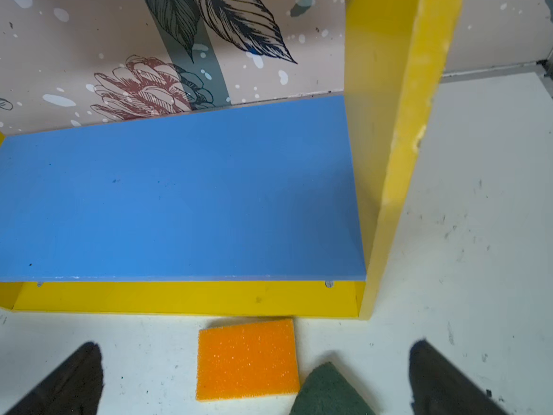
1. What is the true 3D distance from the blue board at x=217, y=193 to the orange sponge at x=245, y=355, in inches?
6.9 inches
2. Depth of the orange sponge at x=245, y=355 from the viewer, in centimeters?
36.1 centimeters
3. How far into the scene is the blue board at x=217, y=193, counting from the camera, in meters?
0.337 meters
